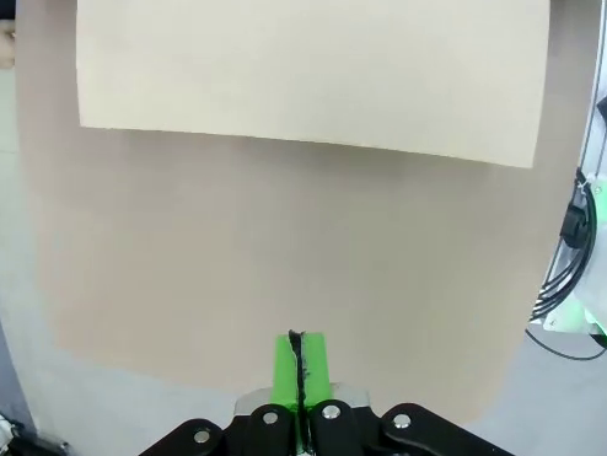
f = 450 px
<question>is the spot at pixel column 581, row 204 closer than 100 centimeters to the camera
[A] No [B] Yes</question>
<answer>B</answer>
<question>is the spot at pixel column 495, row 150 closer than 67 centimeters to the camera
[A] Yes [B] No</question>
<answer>A</answer>
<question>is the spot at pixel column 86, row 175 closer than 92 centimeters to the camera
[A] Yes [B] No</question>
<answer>A</answer>
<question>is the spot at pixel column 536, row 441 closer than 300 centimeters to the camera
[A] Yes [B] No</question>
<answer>A</answer>
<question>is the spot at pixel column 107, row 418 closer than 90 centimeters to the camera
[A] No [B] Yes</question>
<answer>A</answer>
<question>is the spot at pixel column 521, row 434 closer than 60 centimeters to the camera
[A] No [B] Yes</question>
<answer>A</answer>
